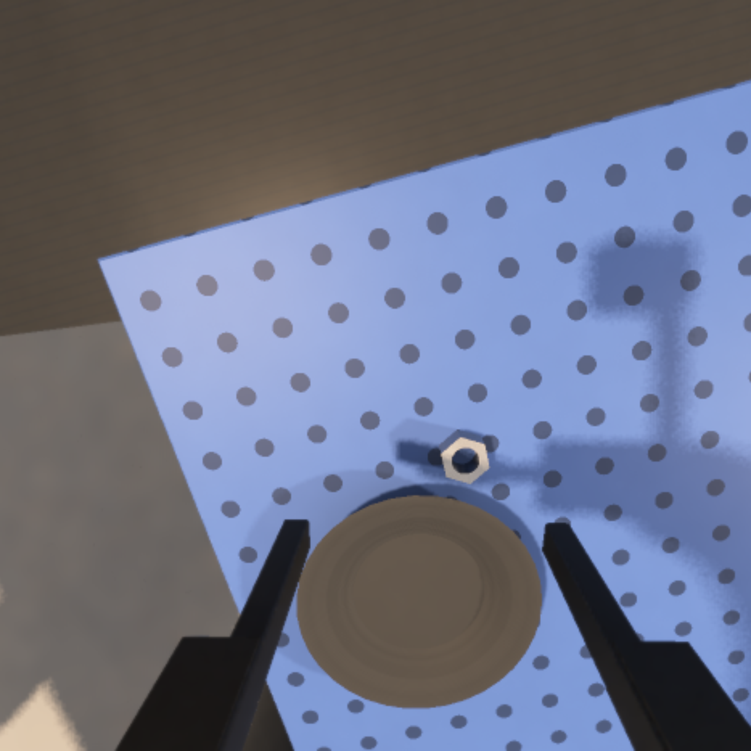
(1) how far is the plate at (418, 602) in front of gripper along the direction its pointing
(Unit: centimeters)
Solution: The axial distance from the jaws to the plate at (418, 602) is 7.8 cm.
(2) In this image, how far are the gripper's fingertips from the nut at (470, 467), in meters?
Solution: The distance from the fingertips to the nut at (470, 467) is 0.088 m.
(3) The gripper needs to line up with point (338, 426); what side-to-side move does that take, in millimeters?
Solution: Lining my fingers up with point (338, 426) takes a sideways move of 49 mm to the left.
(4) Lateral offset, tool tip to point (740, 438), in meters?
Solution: For the fingers to line up with point (740, 438), the hand should shift 0.197 m to the right.
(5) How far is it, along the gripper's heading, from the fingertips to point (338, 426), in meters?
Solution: Looking down the gripper's axis, the fingertips are behind point (338, 426) by 0.088 m.
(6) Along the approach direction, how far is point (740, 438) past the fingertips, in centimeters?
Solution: The forward distance from the fingertips along the gripper's pointing direction to point (740, 438) is 9.1 cm.
